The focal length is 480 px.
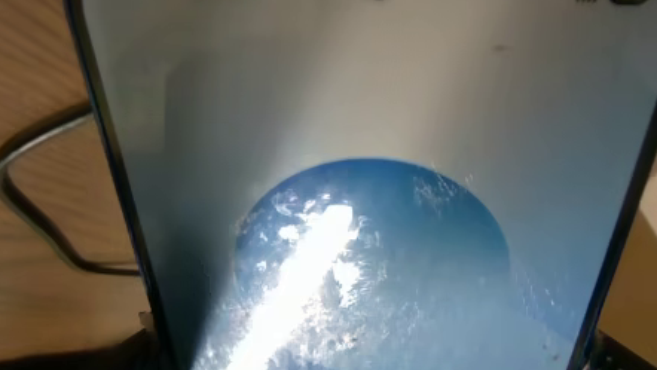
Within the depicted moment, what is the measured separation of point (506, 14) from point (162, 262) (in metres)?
0.06

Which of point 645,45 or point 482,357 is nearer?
point 645,45

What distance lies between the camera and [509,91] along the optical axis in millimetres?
60

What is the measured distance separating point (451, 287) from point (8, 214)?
205mm

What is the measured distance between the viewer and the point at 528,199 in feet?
0.22

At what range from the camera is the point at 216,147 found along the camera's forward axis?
2.71 inches

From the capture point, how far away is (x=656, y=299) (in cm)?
79.2

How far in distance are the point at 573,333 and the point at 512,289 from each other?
0.56 inches

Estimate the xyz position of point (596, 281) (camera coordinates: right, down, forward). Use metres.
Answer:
(0.041, 0.015, 0.071)

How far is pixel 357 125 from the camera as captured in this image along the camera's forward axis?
64 millimetres

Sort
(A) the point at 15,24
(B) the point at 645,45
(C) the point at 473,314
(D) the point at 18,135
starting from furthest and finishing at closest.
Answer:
(D) the point at 18,135 → (A) the point at 15,24 → (C) the point at 473,314 → (B) the point at 645,45

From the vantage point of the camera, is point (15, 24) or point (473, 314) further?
point (15, 24)

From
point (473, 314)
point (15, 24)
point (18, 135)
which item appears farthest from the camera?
point (18, 135)

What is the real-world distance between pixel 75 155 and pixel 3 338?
25.5 cm

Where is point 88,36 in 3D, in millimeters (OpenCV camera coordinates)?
(-30, -19, 64)

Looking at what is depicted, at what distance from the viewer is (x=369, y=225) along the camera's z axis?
7.1 centimetres

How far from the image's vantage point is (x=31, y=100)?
0.511 ft

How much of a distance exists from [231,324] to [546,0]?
0.222 feet

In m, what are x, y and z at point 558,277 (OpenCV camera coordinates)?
(0.035, 0.014, 0.071)

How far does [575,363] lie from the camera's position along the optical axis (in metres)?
0.08

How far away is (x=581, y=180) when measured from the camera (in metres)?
0.06

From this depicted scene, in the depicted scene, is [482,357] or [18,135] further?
[18,135]

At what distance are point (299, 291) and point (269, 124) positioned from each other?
0.03m
